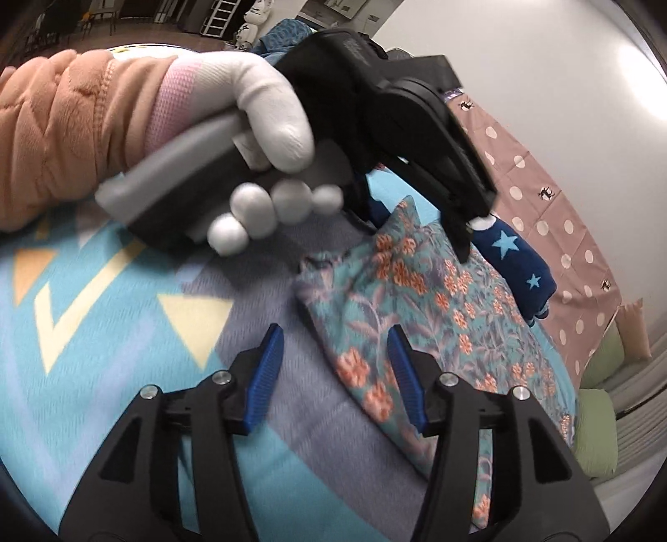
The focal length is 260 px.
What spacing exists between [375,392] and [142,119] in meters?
0.159

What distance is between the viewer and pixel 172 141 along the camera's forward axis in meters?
0.077

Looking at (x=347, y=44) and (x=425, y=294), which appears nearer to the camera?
(x=347, y=44)

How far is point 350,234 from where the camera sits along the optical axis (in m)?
0.191

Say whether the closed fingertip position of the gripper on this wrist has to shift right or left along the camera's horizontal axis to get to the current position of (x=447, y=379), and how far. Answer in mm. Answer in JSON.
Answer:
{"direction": "right", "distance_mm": 38}

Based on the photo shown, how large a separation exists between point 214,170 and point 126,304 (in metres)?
0.067

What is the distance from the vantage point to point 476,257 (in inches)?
11.57

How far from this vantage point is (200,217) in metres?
0.090

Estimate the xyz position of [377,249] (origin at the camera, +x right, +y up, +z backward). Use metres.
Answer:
(0.028, 0.010, -0.162)

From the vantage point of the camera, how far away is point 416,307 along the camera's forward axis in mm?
166

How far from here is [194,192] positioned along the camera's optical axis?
8.5 centimetres

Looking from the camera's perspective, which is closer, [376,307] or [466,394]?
[466,394]

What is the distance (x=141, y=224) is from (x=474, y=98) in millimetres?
1525

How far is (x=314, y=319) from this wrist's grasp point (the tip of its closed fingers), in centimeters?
2.2

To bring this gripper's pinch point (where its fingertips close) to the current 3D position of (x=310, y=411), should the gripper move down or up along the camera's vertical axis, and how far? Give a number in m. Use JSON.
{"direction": "down", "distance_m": 0.025}

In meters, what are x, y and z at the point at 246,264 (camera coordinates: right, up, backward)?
(-0.045, 0.000, -0.127)

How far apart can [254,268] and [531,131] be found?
1.468 metres

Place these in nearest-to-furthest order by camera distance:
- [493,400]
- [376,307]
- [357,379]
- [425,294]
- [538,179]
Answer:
[493,400] < [357,379] < [376,307] < [425,294] < [538,179]

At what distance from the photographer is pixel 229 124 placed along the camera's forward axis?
0.280ft

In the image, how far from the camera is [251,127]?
91 mm

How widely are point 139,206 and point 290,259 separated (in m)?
0.088

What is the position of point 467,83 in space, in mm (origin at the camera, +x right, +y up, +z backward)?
(735, 1000, -1002)

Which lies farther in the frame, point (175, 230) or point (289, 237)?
point (289, 237)

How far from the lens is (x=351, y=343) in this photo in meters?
0.119

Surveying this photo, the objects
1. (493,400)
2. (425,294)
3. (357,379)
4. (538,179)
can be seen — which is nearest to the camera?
(493,400)

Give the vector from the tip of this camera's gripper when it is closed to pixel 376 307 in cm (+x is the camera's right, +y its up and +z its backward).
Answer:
(2.3, 1.2, -1.4)

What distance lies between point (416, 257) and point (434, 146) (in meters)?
0.104
